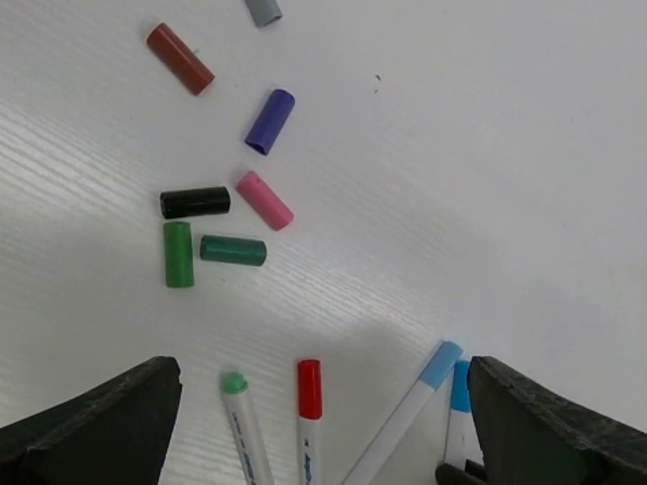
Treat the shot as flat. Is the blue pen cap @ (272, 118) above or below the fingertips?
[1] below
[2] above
2
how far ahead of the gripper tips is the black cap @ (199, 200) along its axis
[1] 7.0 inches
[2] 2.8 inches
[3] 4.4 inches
3
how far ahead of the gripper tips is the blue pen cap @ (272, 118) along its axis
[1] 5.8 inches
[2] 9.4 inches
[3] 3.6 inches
1
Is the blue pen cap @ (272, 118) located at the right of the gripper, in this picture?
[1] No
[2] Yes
1
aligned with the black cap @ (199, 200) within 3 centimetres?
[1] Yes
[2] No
2
